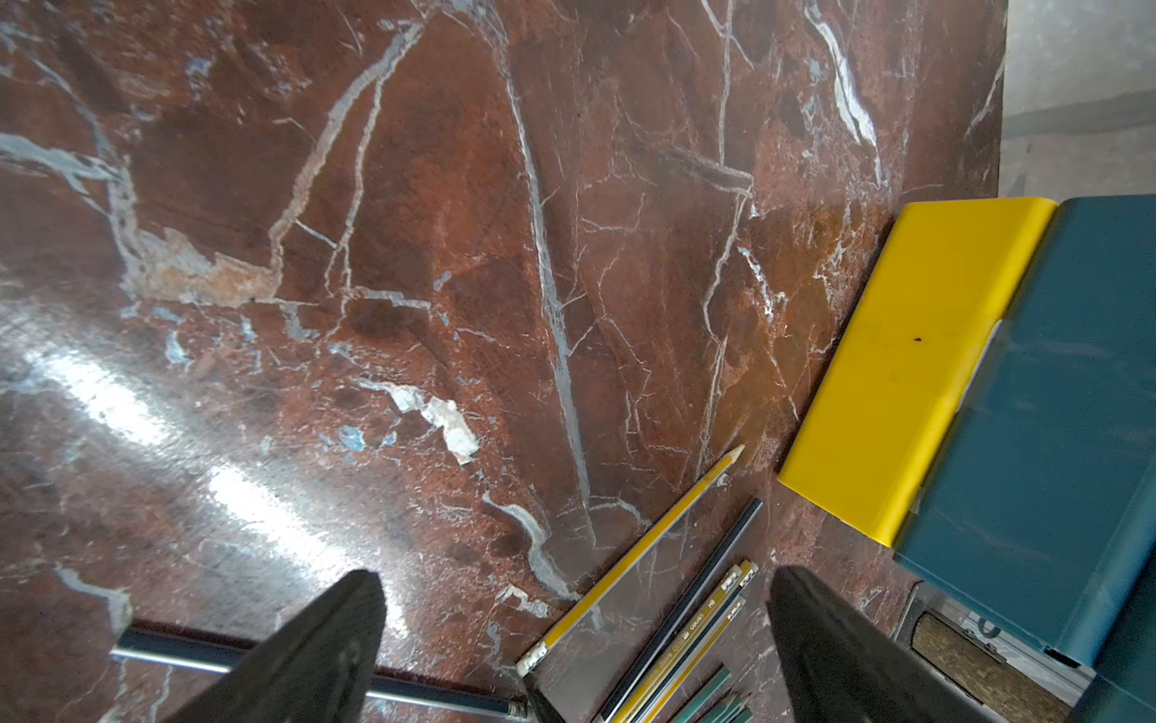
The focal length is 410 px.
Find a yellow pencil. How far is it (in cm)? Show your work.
Position in the image: (563, 626)
Opposite edges: (517, 672), (741, 445)
Apparent size = √((741 − 517)² + (672 − 445)²) = 319 px
Physical size ≈ 17.9 cm
Distance from the camera = focal length × physical size ÷ apparent size = 410 × 17.9 ÷ 319 = 23.0 cm
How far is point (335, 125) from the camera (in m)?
0.127
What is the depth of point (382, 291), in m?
0.144
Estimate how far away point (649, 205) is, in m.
0.189
